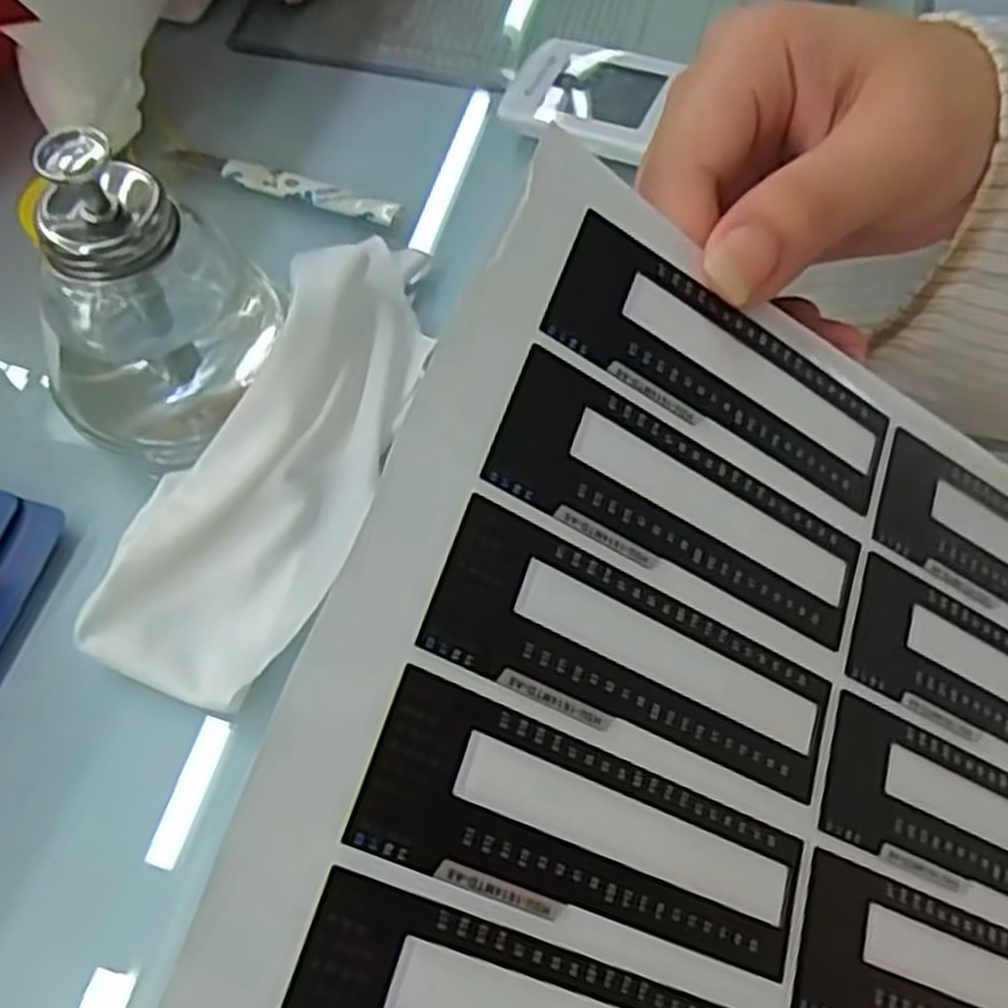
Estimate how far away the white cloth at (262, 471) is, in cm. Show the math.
Opposite edges: (419, 254), (147, 686)
Physical span parallel to the image plane ≈ 16.5 cm
Span in pixels = √((419 - 147)² + (686 - 254)²) = 510 px
Focal length ≈ 930 px
Distance from the camera = focal length · physical span / span in pixels = 930 · 16.5 / 510 = 30.1 cm
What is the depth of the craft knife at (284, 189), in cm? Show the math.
Opposite edges: (167, 154), (397, 215)
Physical span parallel to the image plane ≈ 9.6 cm
Span in pixels = √((397 - 167)² + (215 - 154)²) = 238 px
Distance from the camera = focal length · physical span / span in pixels = 930 · 9.6 / 238 = 37.5 cm
